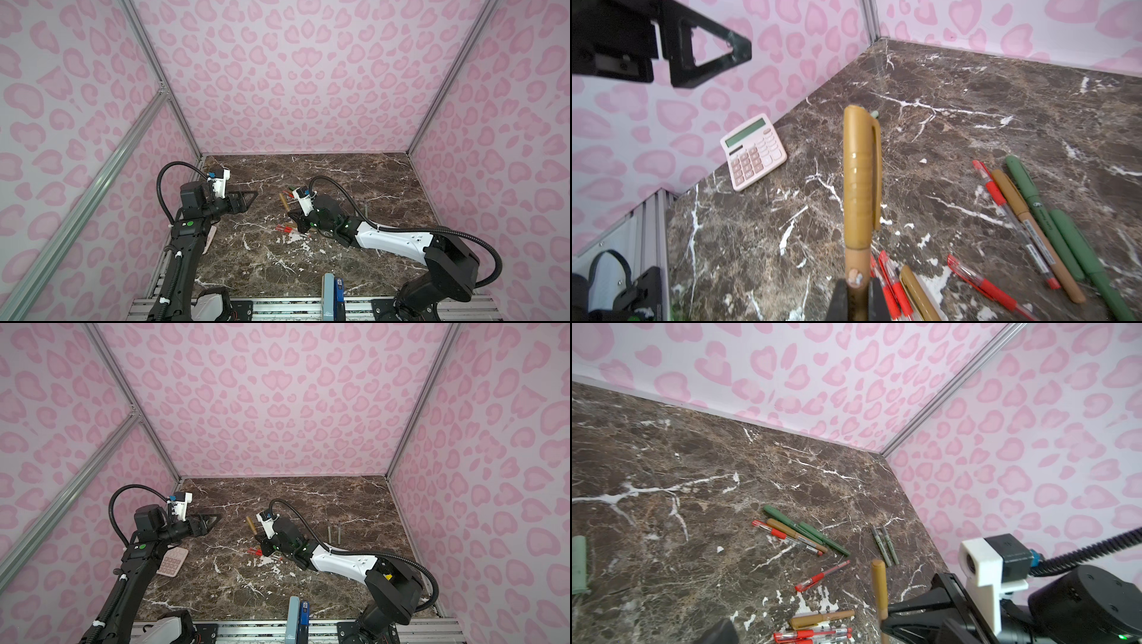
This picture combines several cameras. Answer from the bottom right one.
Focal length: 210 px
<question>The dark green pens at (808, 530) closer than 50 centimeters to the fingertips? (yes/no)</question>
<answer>Yes</answer>
